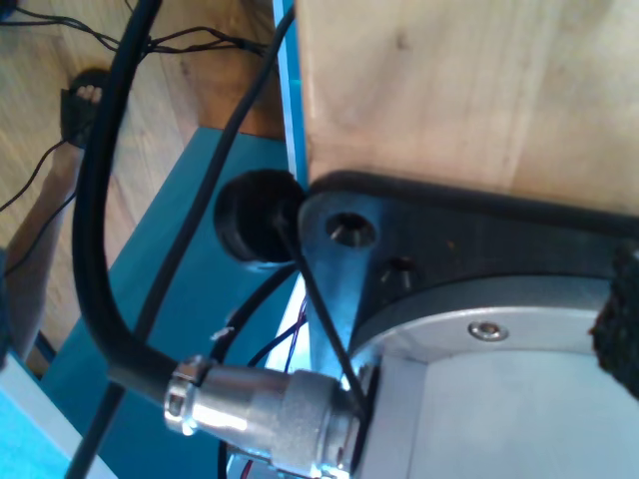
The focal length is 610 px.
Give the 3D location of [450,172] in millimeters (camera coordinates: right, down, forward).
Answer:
(27, -14, 122)

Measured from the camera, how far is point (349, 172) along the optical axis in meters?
0.129

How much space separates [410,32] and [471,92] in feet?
0.050

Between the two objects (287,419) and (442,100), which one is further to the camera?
(287,419)

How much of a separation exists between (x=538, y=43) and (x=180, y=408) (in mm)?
118

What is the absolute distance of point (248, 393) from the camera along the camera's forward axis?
153 mm

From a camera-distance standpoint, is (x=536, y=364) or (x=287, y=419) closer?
(x=536, y=364)

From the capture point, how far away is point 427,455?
0.129 meters

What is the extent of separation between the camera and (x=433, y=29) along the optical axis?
100mm

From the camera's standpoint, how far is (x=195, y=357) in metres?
0.165

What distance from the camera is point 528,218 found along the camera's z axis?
0.120m

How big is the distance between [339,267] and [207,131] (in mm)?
1242

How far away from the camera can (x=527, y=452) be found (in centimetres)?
11.8

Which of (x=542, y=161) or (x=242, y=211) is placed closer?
(x=542, y=161)

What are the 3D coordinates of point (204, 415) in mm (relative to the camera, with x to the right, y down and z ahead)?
(-28, 43, 153)

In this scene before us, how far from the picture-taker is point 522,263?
12.8 centimetres

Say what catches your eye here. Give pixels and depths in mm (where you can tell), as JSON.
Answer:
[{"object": "thick black cable", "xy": [95, 249]}, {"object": "metal connector", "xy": [270, 414], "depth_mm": 151}, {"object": "wooden board", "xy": [470, 90], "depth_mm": 107}]
